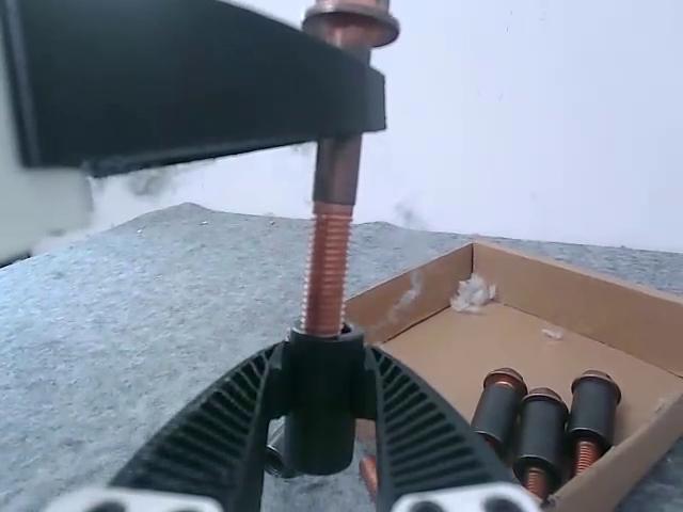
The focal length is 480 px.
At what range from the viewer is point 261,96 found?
0.076 m

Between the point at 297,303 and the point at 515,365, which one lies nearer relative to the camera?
the point at 515,365

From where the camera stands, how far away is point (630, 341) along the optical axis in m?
0.263

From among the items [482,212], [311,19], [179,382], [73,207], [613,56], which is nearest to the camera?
[73,207]

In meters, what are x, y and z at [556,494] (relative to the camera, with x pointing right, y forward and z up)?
(0.063, 0.149, -0.074)

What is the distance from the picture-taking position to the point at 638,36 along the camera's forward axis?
34.2 centimetres

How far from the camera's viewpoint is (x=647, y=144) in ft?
1.197

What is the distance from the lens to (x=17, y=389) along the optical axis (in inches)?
12.43

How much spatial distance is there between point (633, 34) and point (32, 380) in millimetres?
481

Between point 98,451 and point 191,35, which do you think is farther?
point 98,451

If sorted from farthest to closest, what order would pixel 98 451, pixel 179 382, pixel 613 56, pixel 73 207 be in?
pixel 613 56
pixel 179 382
pixel 98 451
pixel 73 207

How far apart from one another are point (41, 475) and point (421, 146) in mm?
386

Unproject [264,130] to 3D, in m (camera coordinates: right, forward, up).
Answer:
(-0.014, 0.078, 0.020)

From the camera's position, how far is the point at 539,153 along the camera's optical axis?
41.0 centimetres

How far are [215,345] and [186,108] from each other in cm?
29.0

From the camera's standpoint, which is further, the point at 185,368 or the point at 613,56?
the point at 613,56

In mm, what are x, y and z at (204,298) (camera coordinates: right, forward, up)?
(-127, 413, -36)

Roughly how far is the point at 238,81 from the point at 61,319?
0.417 m

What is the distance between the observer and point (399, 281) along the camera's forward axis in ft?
1.016

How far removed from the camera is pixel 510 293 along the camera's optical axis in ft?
1.033

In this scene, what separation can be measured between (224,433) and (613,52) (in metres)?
0.387

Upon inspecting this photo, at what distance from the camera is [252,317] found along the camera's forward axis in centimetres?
36.7

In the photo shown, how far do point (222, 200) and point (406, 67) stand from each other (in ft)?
1.099
